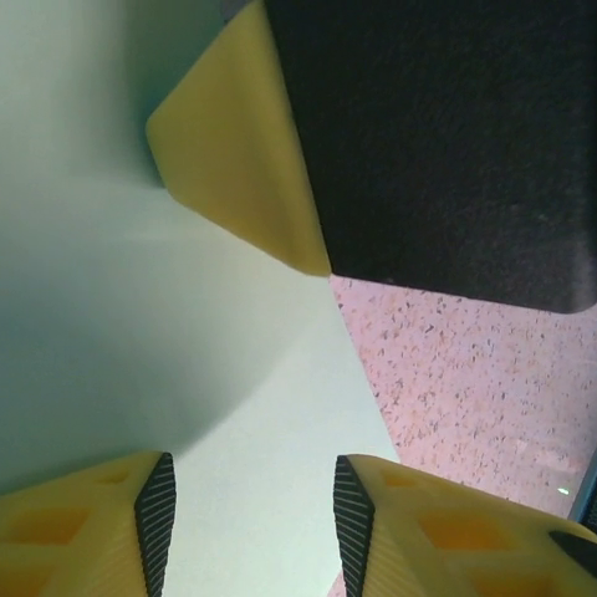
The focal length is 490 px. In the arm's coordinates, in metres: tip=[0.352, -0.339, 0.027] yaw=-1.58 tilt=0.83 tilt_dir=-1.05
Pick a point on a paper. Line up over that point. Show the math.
Paper: at (36, 311)
Where the gripper would land: (204, 451)
Error right in the image ≈ -0.034 m
Error up in the image ≈ 0.033 m
Image right, in the arm's axes = (cos(yaw), sin(yaw)) = (cos(-1.58), sin(-1.58)) = (-0.009, -1.000)
Image up, in the arm's axes = (-sin(yaw), cos(yaw)) = (1.000, -0.009)
Move = error right * image right + error up * image up = -0.034 * (-0.009, -1.000) + 0.033 * (1.000, -0.009) = (0.033, 0.034) m
Goal = tip + move = (0.352, -0.339) + (0.033, 0.034) = (0.385, -0.305) m
Distance to move = sqrt(0.033^2 + 0.034^2) = 0.047 m
Lined up before the move (within 0.02 m)? 0.047 >= 0.02, so no
